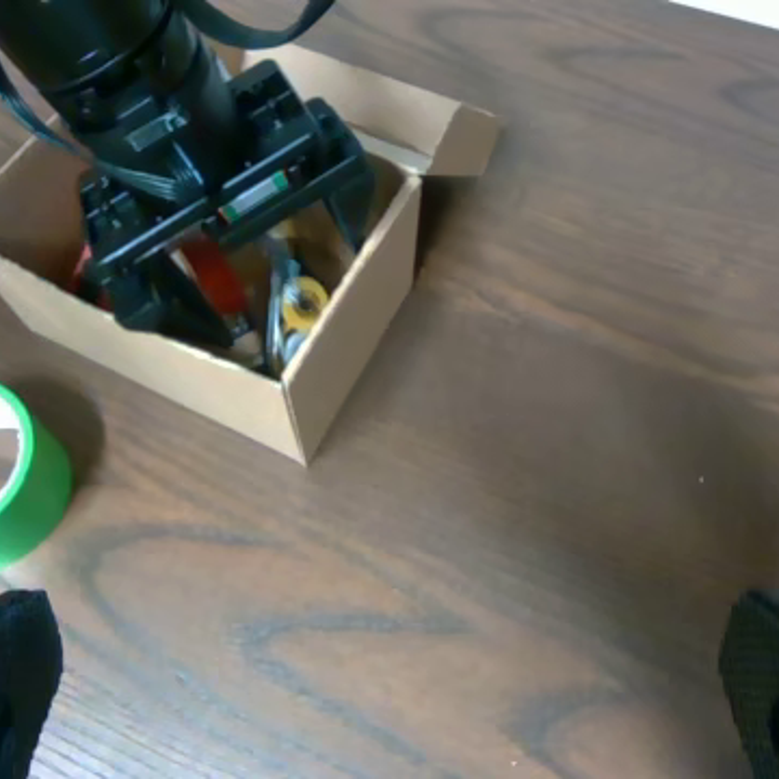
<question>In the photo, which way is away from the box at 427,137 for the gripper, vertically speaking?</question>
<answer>down</answer>
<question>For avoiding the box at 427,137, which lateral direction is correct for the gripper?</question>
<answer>left</answer>
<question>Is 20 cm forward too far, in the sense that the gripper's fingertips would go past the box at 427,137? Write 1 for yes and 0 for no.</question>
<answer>0</answer>
